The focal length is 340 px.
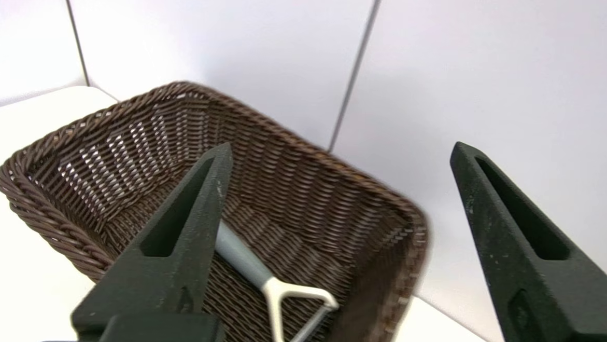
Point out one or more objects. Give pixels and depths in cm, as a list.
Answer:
- grey-handled peeler (267, 280): 29.2 cm

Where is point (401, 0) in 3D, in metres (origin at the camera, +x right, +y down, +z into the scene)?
(0.064, -0.111, 0.216)

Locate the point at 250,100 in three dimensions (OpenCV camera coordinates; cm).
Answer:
(-5.4, -7.1, 34.2)

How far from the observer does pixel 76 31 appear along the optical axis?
455 millimetres

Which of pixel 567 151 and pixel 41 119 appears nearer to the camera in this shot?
pixel 567 151

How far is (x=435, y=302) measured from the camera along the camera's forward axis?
1.116ft

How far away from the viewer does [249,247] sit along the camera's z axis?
0.335 m

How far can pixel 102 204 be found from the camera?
31.4 centimetres

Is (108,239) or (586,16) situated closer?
(586,16)

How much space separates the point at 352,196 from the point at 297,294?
9.9 cm

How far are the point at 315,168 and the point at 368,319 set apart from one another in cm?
13.8

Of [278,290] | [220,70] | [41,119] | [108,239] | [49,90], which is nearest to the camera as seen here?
[278,290]

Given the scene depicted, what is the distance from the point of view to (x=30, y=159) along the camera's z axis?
25.1 centimetres

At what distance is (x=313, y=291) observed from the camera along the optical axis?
301 mm

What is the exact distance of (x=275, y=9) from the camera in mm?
271

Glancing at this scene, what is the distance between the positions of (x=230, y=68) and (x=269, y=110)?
0.189ft

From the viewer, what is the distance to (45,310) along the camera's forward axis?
271mm

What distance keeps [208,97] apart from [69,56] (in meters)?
0.268
